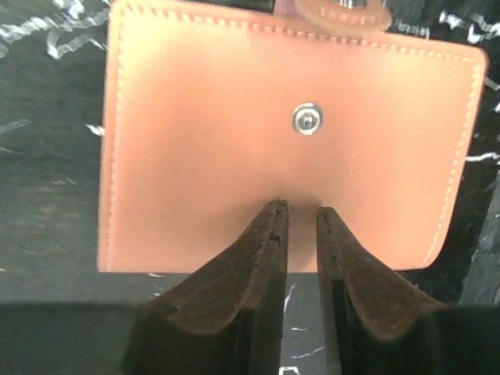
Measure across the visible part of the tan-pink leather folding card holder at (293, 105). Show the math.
True span ≈ 10.6 cm
Edge pixels: (104, 119), (473, 119)
Apparent span = 473 − 104 = 369 px
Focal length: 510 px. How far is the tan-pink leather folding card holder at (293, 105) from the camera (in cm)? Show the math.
Depth = focal length × true span / apparent span = 510 × 10.6 / 369 = 14.7 cm
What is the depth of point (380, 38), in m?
0.14
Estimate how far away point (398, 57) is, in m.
0.14
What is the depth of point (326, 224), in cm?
12.4
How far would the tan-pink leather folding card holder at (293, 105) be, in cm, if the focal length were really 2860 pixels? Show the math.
Depth = focal length × true span / apparent span = 2860 × 10.6 / 369 = 82.2 cm
